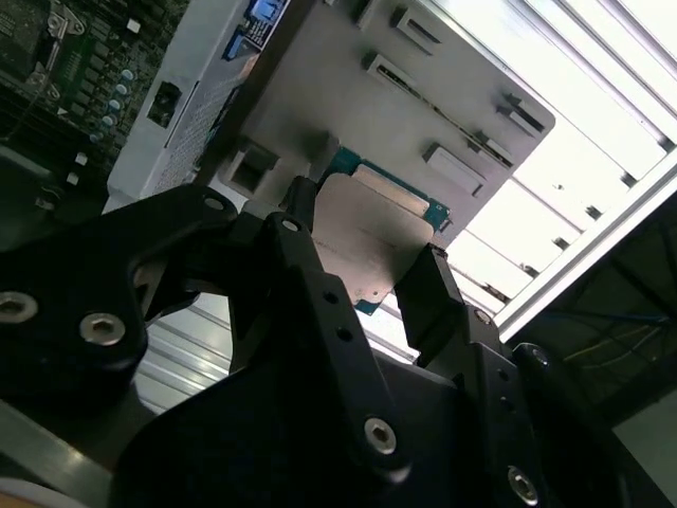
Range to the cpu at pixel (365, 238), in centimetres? The camera is 14.5 cm from the cpu at pixel (365, 238).
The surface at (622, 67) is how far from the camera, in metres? I'd estimate 0.333 m.
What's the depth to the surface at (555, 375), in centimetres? 10.7 cm or so.
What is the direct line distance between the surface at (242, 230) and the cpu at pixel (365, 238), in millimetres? Close to 50 mm.
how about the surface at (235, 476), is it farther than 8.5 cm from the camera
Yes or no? no
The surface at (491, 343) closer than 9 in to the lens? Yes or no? yes
